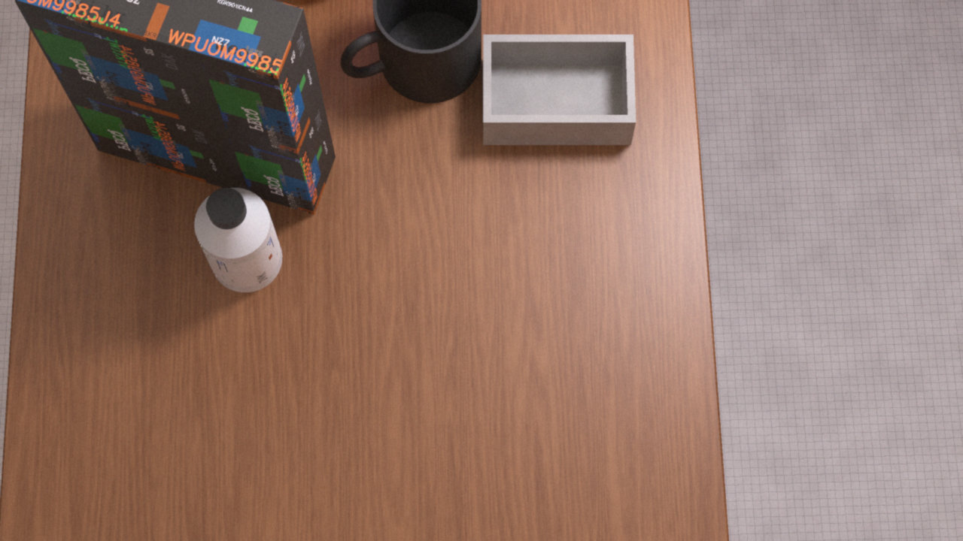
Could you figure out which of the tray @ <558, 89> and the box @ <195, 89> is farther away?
I think the tray.

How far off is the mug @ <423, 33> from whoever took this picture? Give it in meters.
It's 1.51m away.

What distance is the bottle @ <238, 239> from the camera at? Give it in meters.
Roughly 1.34m from the viewpoint.

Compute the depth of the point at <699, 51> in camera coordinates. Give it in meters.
Close to 2.47m.

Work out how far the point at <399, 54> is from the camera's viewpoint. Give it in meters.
Around 1.41m.

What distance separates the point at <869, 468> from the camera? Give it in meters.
2.27m, roughly.

